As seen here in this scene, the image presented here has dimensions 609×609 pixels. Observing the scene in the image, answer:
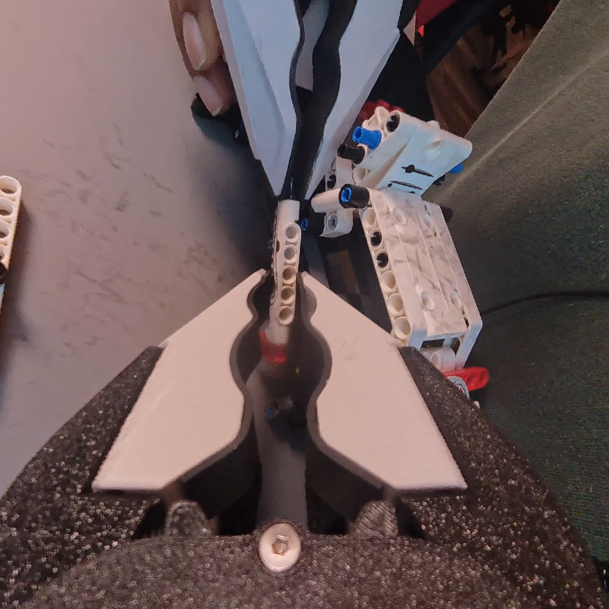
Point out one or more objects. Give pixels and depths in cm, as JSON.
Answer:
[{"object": "scuffed grey table", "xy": [42, 66], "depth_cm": 14.3}]

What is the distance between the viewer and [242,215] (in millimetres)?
194

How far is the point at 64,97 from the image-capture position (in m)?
0.146

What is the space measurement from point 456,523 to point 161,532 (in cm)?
4.9

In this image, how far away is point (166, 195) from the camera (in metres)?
0.167

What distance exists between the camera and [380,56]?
0.129 meters

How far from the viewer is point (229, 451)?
0.068 metres

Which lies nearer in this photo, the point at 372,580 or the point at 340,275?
the point at 372,580

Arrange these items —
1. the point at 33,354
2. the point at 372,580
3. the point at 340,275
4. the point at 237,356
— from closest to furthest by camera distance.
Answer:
the point at 372,580
the point at 237,356
the point at 33,354
the point at 340,275

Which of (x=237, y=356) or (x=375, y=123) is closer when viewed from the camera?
(x=237, y=356)

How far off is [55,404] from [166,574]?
0.324 ft

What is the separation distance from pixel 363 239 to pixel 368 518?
102 mm

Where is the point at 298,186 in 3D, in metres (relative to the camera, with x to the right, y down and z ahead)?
(-0.003, -0.045, 0.143)

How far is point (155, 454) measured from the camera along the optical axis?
0.067 metres

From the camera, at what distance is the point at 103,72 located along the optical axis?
16.0cm

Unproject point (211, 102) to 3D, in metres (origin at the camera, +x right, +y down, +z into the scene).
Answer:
(-0.039, -0.083, 0.152)

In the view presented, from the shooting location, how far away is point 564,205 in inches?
6.32
